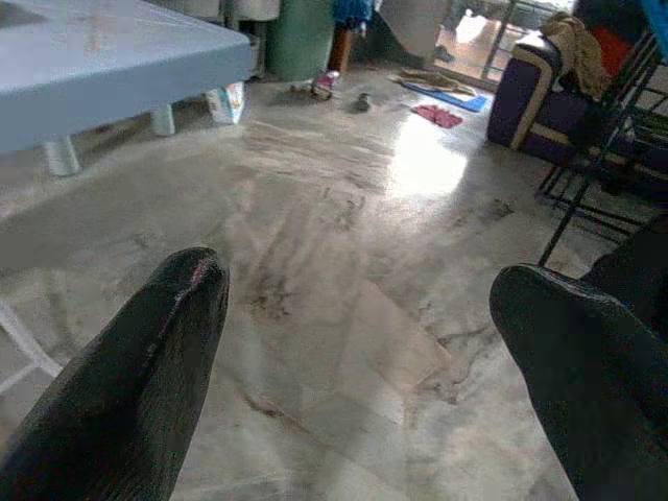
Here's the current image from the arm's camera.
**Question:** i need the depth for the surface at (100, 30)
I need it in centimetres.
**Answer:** 40.5

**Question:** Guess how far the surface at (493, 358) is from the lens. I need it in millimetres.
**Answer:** 1077

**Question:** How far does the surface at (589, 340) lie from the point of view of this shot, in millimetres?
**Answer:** 70

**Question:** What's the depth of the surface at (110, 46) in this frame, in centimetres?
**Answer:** 37.7

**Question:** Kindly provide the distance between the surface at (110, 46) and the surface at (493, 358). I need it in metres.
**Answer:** 1.026

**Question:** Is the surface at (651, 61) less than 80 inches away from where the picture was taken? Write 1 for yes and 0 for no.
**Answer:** 1

